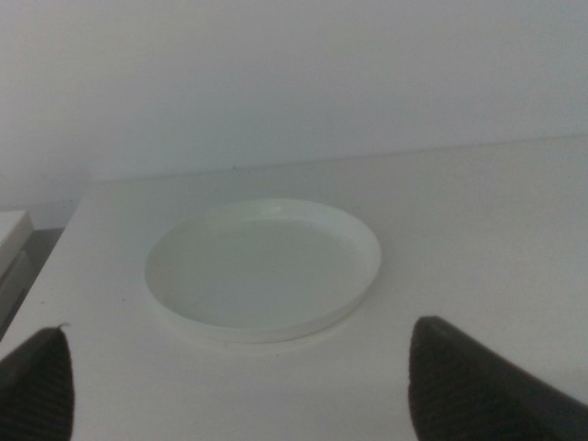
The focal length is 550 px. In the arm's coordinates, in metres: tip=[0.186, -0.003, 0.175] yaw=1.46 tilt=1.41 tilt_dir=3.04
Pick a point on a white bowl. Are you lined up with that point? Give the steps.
White bowl: pixel (262, 270)
Going straight down, the gripper lands: below the image
Offset right in the image ≈ 0.015 m
Offset up in the image ≈ 0.277 m
Image right, in the arm's axes = (cos(yaw), sin(yaw)) = (cos(1.46), sin(1.46)) = (0.111, 0.994)
Image up, in the arm's axes = (-sin(yaw), cos(yaw)) = (-0.994, 0.111)
Move = offset right × image right + offset up × image up = 0.015 × (0.111, 0.994) + 0.277 × (-0.994, 0.111) = (-0.274, 0.046) m
Target = tip + move = (0.186, -0.003) + (-0.274, 0.046) = (-0.088, 0.043) m
Length of the move = √((-0.274)² + 0.046²) = 0.278 m
Lined up (within 0.02 m)? 0.278 ≥ 0.02, so no
